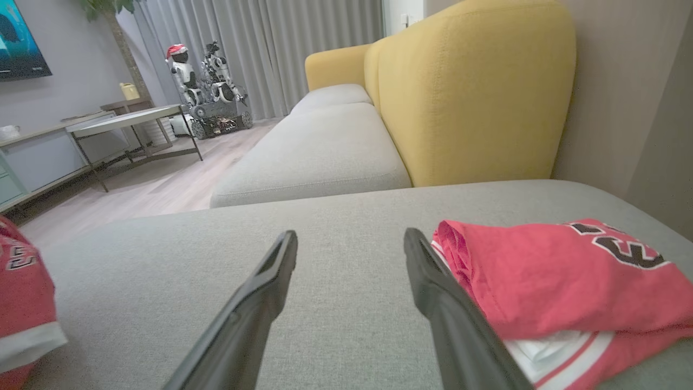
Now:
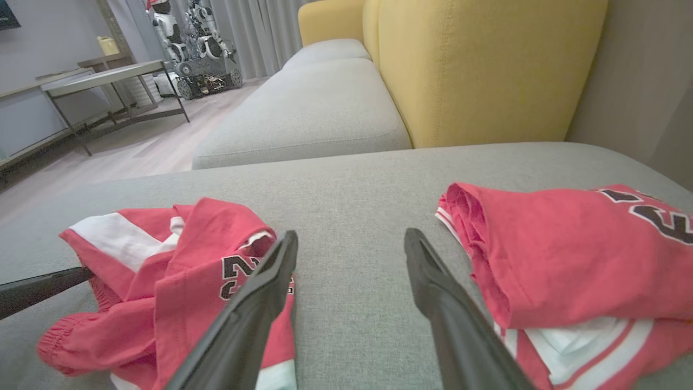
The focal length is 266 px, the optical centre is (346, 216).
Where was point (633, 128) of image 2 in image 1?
[609, 165]
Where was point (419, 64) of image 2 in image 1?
[415, 114]
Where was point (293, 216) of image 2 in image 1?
[307, 249]
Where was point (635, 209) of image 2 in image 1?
[597, 240]
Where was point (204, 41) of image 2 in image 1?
[218, 87]
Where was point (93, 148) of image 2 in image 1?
[110, 185]
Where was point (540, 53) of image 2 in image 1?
[519, 104]
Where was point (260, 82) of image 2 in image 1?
[269, 123]
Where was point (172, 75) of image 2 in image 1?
[187, 116]
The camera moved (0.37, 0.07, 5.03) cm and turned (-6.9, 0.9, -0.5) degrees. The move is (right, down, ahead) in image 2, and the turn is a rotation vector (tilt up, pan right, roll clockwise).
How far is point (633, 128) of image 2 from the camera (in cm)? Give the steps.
In image 1: (609, 165)
Lens distortion: too large to triangulate
Depth ≈ 43.3 cm
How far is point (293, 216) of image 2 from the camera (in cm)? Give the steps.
In image 1: (307, 249)
Lens distortion: small
Without the rotation = (307, 249) rotated by (6.9, -0.9, 0.5) degrees = (303, 216)
Shift in x = 303 - 293 = 10 px
Pixels from centre = 303 - 346 = -43 px
Depth = (focal length × move right - pixels from centre × move ahead) / shift = (266 × 0.37 - (-43) × 5.03) / 10 = (98.42 - (-216.29)) / 10 = 314.71 / 10 = 31.5 cm
